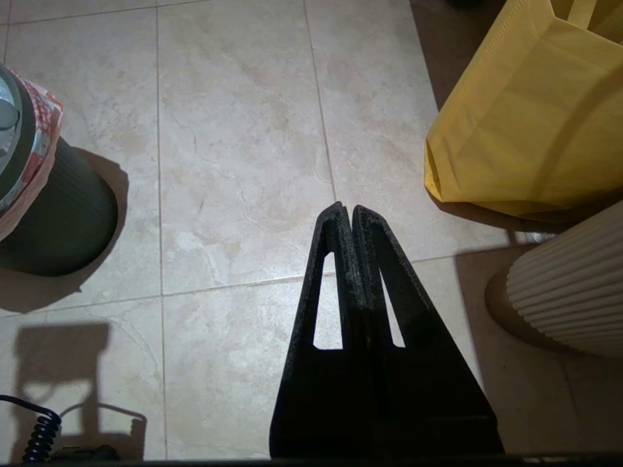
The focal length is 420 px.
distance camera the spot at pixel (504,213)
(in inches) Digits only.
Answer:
26.6
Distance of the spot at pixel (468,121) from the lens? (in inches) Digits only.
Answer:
22.0
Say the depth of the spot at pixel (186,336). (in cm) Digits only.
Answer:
67.4
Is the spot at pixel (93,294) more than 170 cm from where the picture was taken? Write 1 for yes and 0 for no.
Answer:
0
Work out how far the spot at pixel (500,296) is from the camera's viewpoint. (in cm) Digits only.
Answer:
61.7
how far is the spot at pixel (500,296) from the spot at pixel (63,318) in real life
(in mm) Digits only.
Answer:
692
